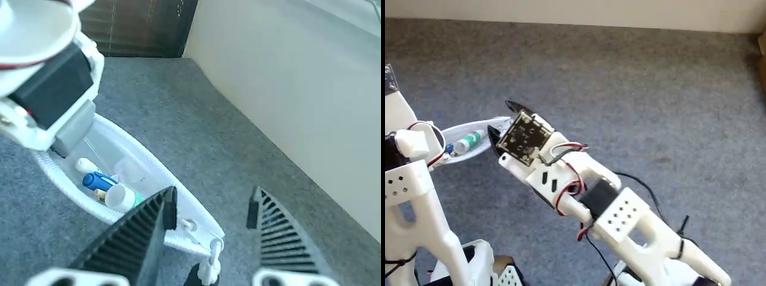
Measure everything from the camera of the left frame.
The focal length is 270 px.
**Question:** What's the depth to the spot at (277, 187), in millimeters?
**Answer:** Close to 438 mm.

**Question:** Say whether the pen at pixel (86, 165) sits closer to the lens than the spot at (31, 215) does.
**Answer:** yep

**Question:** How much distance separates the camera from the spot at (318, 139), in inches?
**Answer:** Depth: 18.1 in.

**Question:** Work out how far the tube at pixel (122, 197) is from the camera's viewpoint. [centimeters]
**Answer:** That's 20.2 cm.

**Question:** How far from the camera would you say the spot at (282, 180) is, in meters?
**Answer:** Roughly 0.454 m from the viewpoint.

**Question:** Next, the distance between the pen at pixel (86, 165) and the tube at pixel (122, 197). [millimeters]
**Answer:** approx 38 mm

